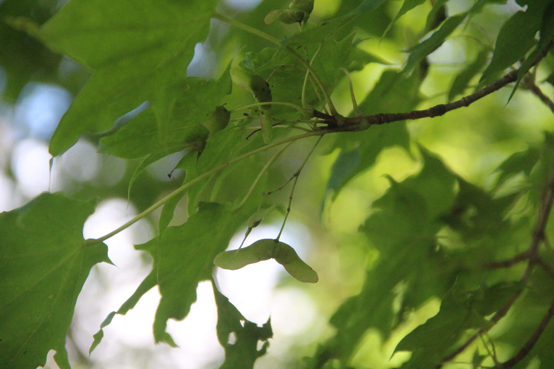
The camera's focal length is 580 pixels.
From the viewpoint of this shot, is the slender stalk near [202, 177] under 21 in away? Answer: Yep
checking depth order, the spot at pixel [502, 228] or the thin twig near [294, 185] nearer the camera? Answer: Should be the thin twig near [294, 185].
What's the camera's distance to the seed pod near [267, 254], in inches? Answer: 9.5 in from the camera.
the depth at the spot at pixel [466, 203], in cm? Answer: Maybe 35.4 cm.
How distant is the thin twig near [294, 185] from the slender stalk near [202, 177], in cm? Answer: approx 4.0 cm
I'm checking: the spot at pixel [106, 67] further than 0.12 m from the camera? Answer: Yep
